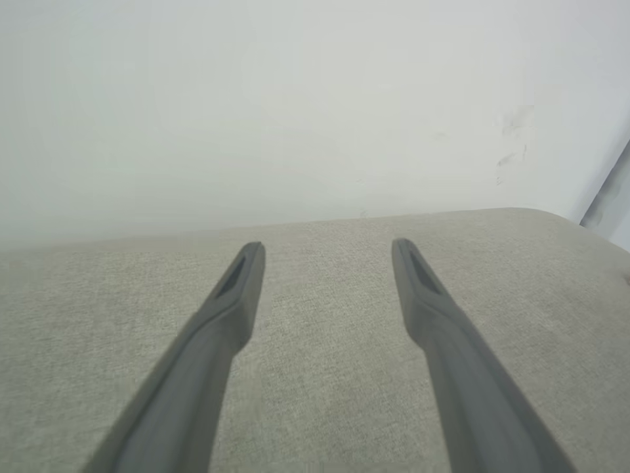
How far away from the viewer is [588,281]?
0.337m

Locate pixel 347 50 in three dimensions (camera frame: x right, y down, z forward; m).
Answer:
(0.047, -0.274, 0.463)

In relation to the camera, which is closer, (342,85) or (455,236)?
(455,236)

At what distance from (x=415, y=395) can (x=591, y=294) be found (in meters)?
0.260

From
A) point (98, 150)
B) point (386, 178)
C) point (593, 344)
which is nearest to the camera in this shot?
point (593, 344)

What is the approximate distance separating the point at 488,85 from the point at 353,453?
647mm

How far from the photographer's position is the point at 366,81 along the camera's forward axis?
49.6cm

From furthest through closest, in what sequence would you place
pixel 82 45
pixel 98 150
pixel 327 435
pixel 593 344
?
pixel 98 150 → pixel 82 45 → pixel 593 344 → pixel 327 435

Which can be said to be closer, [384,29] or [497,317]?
[497,317]

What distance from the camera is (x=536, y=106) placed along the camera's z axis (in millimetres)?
638

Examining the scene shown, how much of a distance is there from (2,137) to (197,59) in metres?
0.243

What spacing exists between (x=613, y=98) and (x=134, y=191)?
104.7cm

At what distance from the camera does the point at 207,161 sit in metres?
0.480

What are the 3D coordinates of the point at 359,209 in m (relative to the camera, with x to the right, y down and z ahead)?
(0.088, -0.054, 0.625)

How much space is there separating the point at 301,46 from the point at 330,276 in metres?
0.333

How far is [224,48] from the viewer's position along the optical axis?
413 mm

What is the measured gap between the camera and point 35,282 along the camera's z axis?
267 mm

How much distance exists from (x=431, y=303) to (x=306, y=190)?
497 millimetres

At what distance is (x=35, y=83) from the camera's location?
37.1cm

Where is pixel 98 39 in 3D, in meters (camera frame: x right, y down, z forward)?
(-0.245, -0.222, 0.369)

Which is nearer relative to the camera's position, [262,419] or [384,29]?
[262,419]

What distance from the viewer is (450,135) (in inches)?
23.77

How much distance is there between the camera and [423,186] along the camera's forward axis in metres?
0.651
